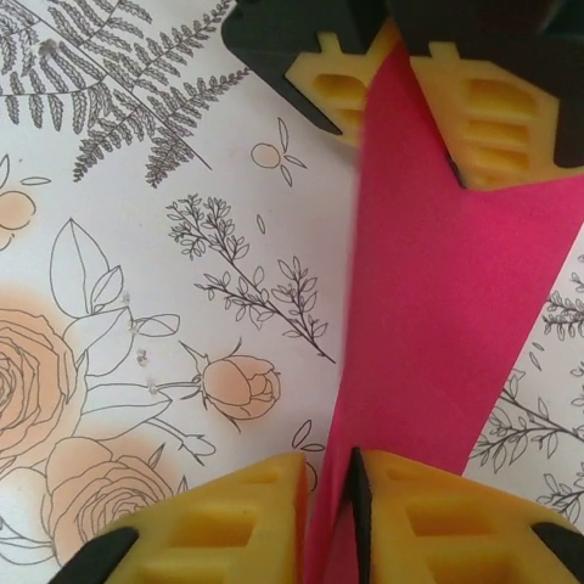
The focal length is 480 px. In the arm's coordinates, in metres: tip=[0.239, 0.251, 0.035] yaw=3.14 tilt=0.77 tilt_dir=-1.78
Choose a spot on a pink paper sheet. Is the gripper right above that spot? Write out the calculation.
Pink paper sheet: at (458, 267)
Spot straight below the gripper: (326, 471)
Gap right in the picture ≈ 0.035 m
Gap up in the picture ≈ 0.048 m
Picture right, in the arm's axes = (cos(yaw), sin(yaw)) = (cos(3.14), sin(3.14)) = (-1.000, 0.002)
Picture up, in the arm's axes = (-sin(yaw), cos(yaw)) = (-0.002, -1.000)
Move = gap right × picture right + gap up × picture up = 0.035 × (-1.000, 0.002) + 0.048 × (-0.002, -1.000) = (-0.035, -0.048) m
Target = tip + move = (0.239, 0.251) + (-0.035, -0.048) = (0.204, 0.203) m
Length of the move = √((-0.035)² + (-0.048)²) = 0.059 m
Lined up (within 0.02 m)? 0.059 ≥ 0.02, so no
